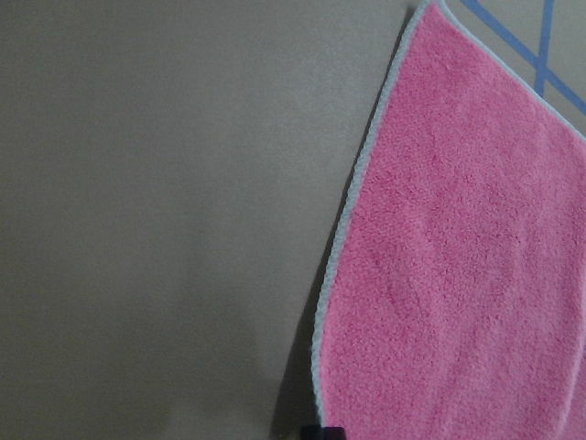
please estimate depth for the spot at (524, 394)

Roughly 22.6 cm from the viewpoint.

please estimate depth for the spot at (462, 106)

Roughly 23.7 cm from the viewpoint.

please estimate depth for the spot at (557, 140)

Roughly 27.8 cm from the viewpoint.

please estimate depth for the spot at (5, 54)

Roughly 13.7 cm from the viewpoint.

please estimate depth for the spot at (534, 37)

Roughly 29.1 cm from the viewpoint.

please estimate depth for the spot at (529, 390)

Roughly 22.8 cm from the viewpoint.

